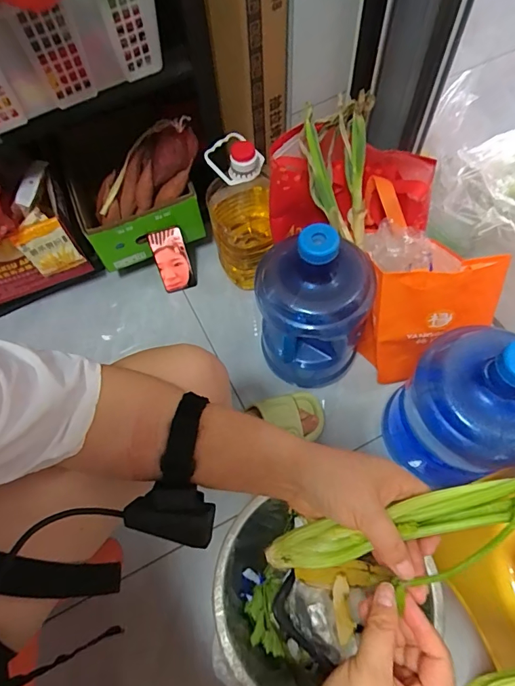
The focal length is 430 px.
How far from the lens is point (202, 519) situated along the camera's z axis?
0.352 meters

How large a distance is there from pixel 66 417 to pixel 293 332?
440 mm

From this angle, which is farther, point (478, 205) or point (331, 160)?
point (478, 205)

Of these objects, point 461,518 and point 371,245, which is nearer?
point 461,518

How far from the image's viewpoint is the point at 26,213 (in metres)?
0.869

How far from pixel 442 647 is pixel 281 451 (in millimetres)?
167

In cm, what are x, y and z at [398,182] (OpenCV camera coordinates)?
(23.9, -27.4, 73.2)

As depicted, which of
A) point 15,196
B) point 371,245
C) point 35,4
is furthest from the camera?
point 15,196

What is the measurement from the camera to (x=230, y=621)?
53.1 cm

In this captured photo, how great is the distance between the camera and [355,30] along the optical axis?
739 millimetres

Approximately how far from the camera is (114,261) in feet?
3.216

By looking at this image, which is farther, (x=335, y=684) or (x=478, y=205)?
(x=478, y=205)

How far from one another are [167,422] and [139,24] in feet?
2.076

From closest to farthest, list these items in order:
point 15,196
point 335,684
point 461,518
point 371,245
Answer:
point 335,684
point 461,518
point 371,245
point 15,196

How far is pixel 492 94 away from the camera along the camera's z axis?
1279mm

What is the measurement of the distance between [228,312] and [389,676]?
2.740ft

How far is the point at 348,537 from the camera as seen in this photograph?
349 millimetres

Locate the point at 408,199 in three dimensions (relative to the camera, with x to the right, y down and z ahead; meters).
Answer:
(0.254, -0.242, 0.726)

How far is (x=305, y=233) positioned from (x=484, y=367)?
12.12 inches

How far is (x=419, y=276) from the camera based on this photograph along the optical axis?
69.8cm

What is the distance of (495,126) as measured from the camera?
48.12 inches

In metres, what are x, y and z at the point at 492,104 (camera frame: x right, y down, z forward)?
(0.690, -0.699, 1.260)

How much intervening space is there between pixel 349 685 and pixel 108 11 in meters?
0.824
